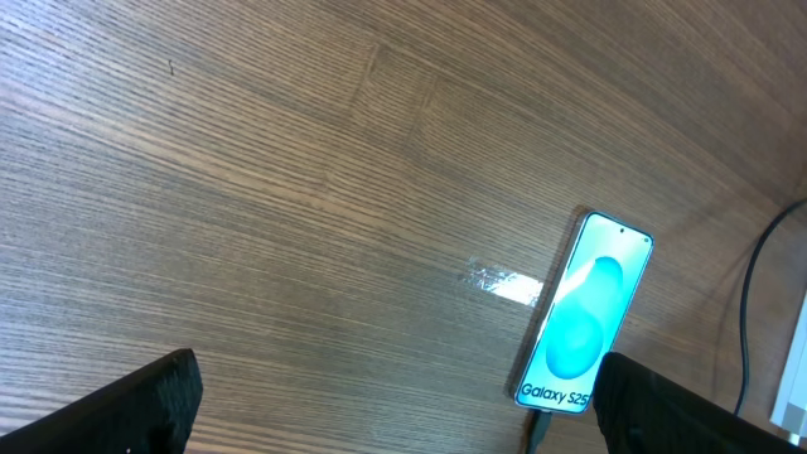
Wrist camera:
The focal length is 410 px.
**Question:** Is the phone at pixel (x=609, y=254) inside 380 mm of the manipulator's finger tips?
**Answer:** Yes.

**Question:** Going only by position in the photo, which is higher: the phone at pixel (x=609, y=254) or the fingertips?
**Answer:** The phone at pixel (x=609, y=254).

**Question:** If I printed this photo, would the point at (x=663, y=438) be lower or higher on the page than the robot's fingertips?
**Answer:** Lower.

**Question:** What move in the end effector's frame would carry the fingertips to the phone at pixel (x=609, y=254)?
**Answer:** Right by 145 mm / down by 70 mm / forward by 178 mm.

